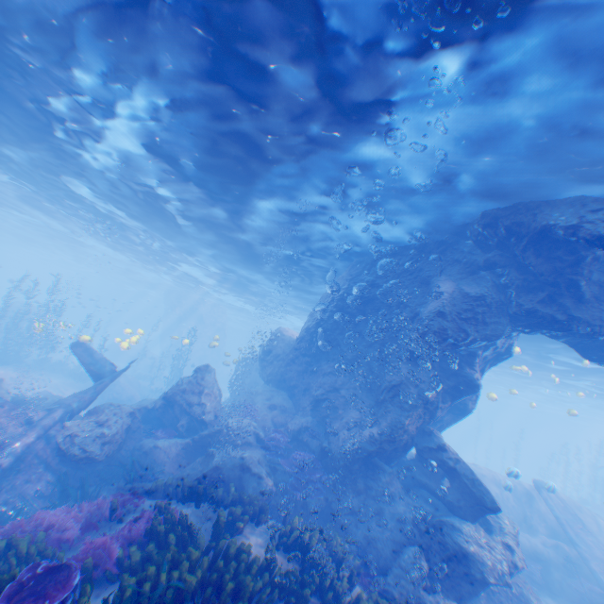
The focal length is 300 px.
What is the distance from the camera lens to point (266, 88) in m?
7.68

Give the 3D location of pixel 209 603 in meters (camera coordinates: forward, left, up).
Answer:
(5.64, 1.74, -5.63)

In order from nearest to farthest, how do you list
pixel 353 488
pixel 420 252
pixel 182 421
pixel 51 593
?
pixel 51 593 → pixel 353 488 → pixel 420 252 → pixel 182 421

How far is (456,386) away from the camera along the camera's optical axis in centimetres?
1234

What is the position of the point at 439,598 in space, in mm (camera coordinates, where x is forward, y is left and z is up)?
(8227, -3741, -8085)

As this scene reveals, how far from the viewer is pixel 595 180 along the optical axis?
24.7 feet

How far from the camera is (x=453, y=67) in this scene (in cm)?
599

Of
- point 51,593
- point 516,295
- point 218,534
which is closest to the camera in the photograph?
point 51,593

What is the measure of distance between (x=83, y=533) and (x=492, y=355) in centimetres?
1522

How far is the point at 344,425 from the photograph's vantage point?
12570 millimetres

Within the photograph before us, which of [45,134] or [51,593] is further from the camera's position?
[45,134]

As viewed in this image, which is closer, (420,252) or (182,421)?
(420,252)

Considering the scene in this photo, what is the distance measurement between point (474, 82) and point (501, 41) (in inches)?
31.6

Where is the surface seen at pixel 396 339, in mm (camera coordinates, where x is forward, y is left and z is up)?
(13242, -4159, -1635)

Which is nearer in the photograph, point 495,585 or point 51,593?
point 51,593

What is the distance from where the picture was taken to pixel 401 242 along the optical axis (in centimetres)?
1322

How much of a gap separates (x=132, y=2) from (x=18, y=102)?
28.0 feet

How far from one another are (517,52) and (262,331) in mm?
75327

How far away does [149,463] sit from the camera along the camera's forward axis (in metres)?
12.2

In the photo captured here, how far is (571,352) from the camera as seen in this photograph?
2133cm

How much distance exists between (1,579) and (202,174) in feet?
40.7

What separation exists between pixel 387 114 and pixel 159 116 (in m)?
7.31

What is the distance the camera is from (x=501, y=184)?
8500 millimetres
